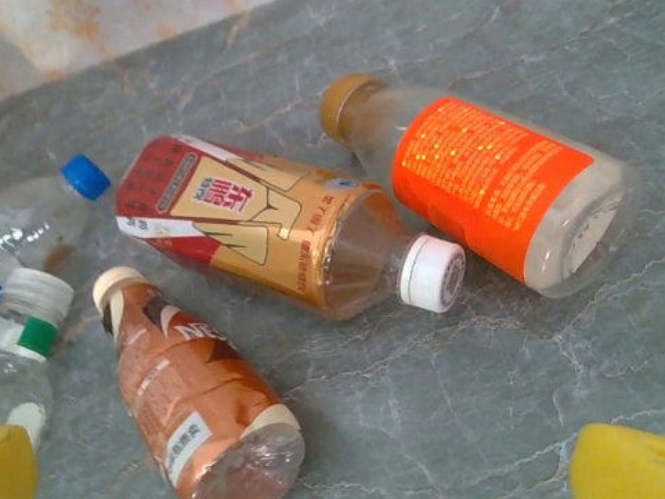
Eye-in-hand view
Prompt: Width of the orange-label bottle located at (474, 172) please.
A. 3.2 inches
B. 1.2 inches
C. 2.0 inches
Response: C

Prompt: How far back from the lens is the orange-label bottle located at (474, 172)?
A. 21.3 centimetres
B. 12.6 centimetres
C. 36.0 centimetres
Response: A

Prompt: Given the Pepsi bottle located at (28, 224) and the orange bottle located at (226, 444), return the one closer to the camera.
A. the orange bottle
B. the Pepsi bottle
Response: A

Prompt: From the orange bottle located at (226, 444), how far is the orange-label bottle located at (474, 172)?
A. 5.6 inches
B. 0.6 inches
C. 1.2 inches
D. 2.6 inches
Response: A

